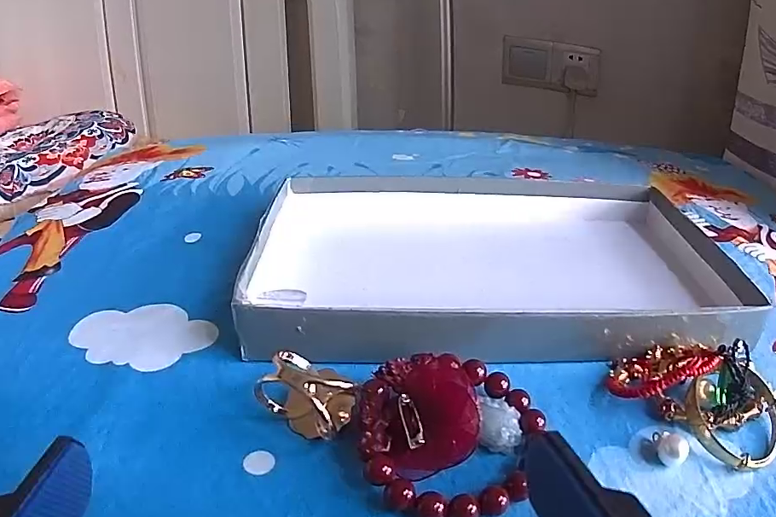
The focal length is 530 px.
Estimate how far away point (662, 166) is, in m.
0.494
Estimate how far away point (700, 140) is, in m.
0.730
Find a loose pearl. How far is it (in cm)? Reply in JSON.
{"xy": [672, 451], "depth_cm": 16.9}
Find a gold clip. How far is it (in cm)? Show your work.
Position in the image: (308, 403)
Edges: (290, 427), (321, 369)
Span in pixels = sqrt((321 - 290)**2 + (427 - 369)**2) = 66 px
Real span ~ 2.7 cm
Depth = focal length * real span / span in pixels = 530 * 2.7 / 66 = 21.7 cm
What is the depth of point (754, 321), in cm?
20.6
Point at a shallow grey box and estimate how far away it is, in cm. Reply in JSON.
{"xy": [500, 321], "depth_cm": 22.2}
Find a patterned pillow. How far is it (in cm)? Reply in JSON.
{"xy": [31, 154], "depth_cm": 68.2}
